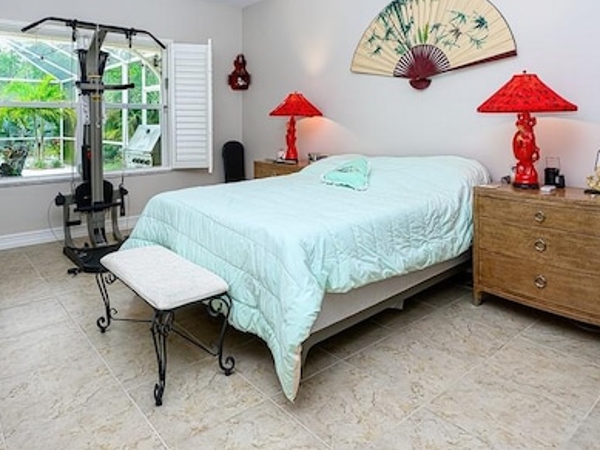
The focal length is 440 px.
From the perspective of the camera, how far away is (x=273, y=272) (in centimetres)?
199

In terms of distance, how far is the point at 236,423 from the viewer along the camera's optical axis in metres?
1.85

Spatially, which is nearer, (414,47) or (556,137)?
(556,137)

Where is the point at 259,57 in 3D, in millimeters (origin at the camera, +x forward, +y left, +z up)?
(5273, 496, 2061)

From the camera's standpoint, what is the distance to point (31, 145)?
4.33 meters

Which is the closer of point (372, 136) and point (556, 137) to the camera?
point (556, 137)

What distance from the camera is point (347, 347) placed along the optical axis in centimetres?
246

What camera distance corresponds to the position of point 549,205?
8.27ft

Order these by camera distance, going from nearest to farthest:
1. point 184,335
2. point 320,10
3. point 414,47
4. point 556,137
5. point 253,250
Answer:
point 253,250 < point 184,335 < point 556,137 < point 414,47 < point 320,10

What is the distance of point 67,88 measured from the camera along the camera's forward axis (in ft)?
14.4

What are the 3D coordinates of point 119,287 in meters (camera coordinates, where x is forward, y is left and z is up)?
(3.25, 1.32, -0.45)

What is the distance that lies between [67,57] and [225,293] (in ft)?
11.9

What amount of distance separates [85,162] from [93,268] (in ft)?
3.73

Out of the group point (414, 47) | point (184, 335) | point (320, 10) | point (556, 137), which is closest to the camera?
point (184, 335)

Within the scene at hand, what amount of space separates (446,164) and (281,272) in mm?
1796

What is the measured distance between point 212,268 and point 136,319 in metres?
0.70

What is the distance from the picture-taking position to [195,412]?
74.9 inches

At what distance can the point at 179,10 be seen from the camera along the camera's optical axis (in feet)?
16.0

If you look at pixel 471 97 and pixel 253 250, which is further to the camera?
pixel 471 97

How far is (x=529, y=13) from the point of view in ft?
9.81

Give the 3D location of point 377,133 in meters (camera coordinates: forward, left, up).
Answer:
(4.12, -0.72, 0.87)

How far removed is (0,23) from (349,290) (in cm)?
401

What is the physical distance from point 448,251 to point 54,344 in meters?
2.31
